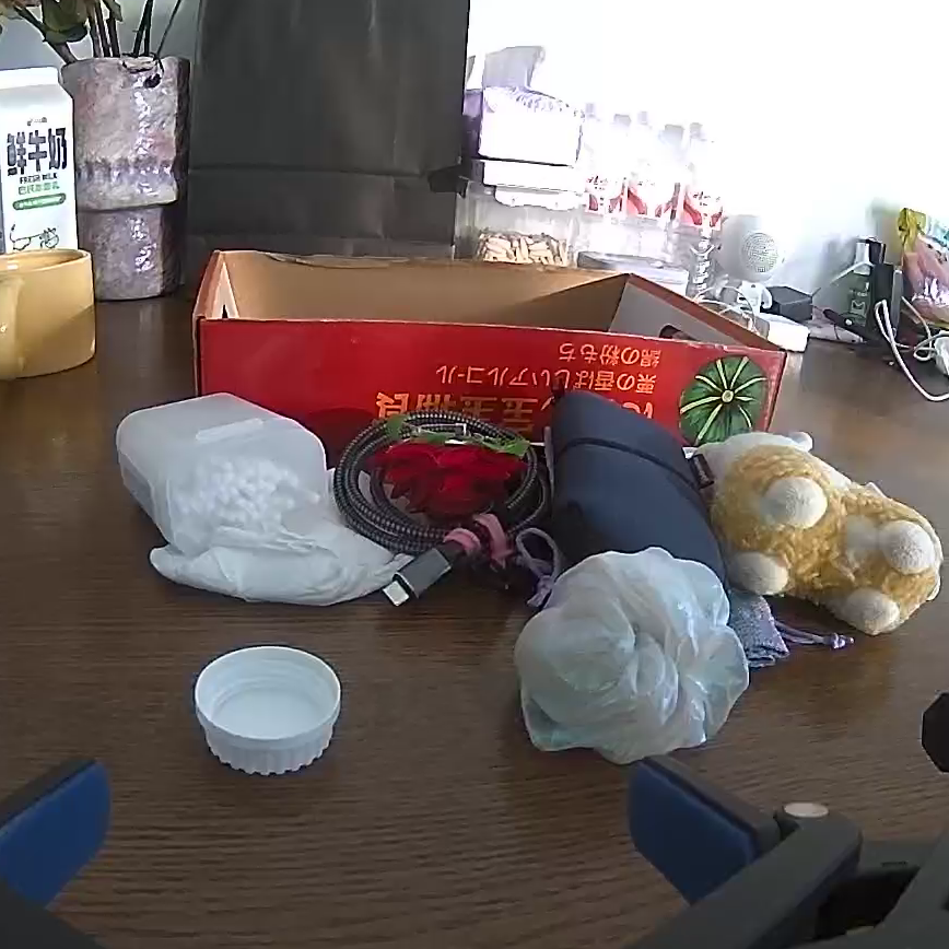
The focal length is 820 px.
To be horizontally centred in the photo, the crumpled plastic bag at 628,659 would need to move left.
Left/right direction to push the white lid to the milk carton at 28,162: left.
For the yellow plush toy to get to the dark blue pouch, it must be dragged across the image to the left.
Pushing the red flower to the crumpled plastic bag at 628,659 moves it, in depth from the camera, closer
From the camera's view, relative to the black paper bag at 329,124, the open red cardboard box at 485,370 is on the right.
